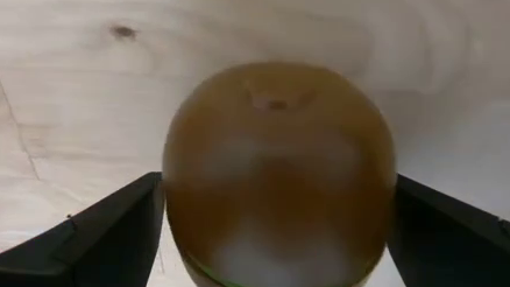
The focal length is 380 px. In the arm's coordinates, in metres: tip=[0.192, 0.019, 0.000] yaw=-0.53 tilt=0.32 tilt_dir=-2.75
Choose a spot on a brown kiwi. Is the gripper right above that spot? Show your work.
Brown kiwi: at (278, 196)
Where the gripper would land: (268, 186)
Offset right in the image ≈ 0.003 m
Offset up in the image ≈ 0.022 m (as if seen from straight overhead; perspective puts the point's pixel below the landing spot)
Image right, in the arm's axes = (cos(yaw), sin(yaw)) = (cos(-0.53), sin(-0.53)) = (0.863, -0.506)
Image up, in the arm's axes = (-sin(yaw), cos(yaw)) = (0.506, 0.863)
Move = offset right × image right + offset up × image up = 0.003 × (0.863, -0.506) + 0.022 × (0.506, 0.863) = (0.014, 0.017) m
New position = tip + move = (0.192, 0.019) + (0.014, 0.017) = (0.206, 0.036) m
Distance to move = √(0.014² + 0.017²) = 0.022 m
Lined up (within 0.02 m)? 0.022 ≥ 0.02, so no
